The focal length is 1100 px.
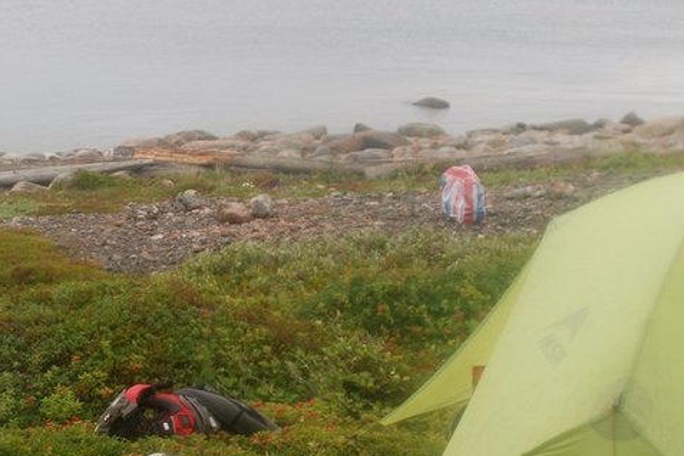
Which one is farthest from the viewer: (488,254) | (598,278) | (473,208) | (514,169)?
(514,169)

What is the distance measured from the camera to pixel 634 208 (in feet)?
25.0

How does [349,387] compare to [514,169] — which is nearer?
[349,387]

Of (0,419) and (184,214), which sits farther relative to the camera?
(184,214)

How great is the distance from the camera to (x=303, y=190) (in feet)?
72.0

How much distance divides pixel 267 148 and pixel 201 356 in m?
23.3

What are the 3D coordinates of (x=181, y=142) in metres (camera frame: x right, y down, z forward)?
(-5.31, -2.82, 35.98)

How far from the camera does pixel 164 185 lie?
23.0m

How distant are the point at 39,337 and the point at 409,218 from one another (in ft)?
25.9

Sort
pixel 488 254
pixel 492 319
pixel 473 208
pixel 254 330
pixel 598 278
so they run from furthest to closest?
pixel 473 208
pixel 488 254
pixel 254 330
pixel 492 319
pixel 598 278

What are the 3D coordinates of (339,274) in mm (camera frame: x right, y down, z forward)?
(-38, 583, 13701)

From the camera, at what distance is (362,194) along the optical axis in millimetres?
20277

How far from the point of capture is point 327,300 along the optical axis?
1230 centimetres

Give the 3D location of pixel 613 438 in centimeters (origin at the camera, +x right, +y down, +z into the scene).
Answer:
(136, 105, 559)

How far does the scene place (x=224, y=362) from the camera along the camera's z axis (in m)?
10.3

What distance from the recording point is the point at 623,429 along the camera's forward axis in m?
5.58

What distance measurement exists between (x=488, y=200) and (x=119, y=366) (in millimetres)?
9924

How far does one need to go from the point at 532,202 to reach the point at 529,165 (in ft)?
23.2

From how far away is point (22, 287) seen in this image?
13.1 meters

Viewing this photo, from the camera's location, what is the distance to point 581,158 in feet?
81.4

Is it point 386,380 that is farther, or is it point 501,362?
point 386,380

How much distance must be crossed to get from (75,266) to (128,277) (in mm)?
1510

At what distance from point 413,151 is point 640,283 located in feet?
82.8
